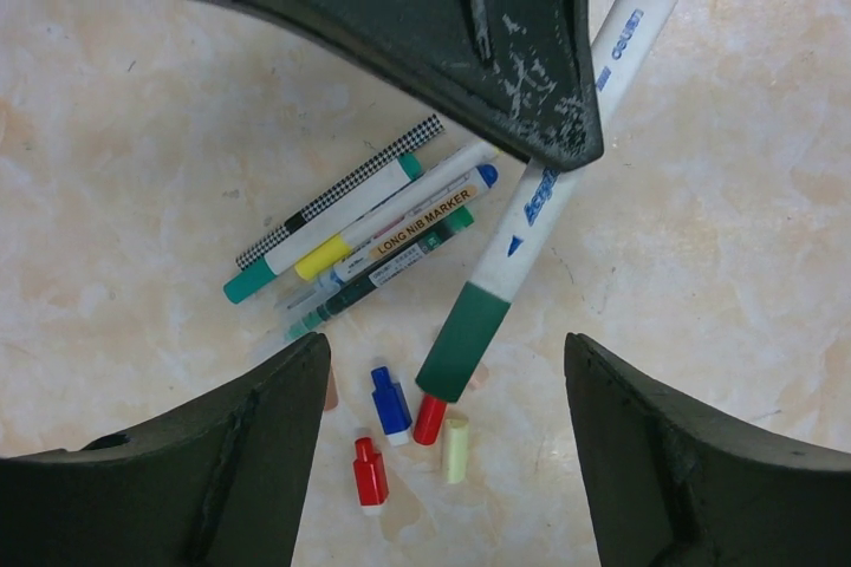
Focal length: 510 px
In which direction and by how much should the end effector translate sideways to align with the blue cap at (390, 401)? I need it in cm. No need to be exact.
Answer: Best guess: 3 centimetres to the left.
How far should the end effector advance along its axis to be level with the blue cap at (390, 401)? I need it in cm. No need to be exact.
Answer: Around 4 centimetres forward.
